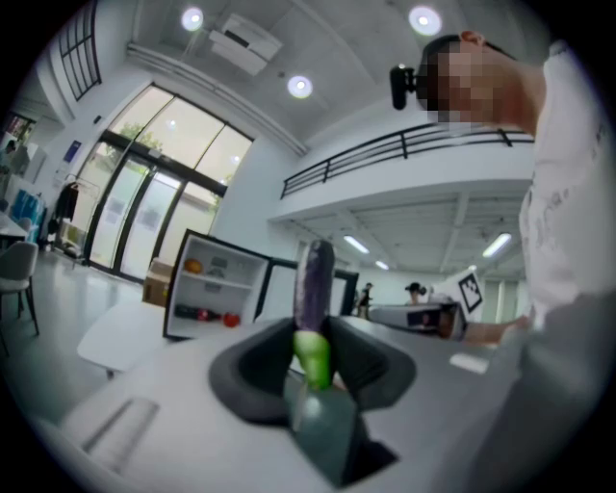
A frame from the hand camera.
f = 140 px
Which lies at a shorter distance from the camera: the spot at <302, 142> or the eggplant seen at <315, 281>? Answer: The eggplant seen at <315, 281>.
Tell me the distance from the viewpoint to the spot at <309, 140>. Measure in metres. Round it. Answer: 3.7 m.
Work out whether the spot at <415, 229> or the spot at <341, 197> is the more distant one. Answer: The spot at <415, 229>.
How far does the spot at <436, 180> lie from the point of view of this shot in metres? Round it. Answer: 1.2 m.
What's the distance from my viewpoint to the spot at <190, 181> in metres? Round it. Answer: 2.5 m.
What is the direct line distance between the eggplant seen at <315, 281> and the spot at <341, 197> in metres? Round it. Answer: 2.2 m.
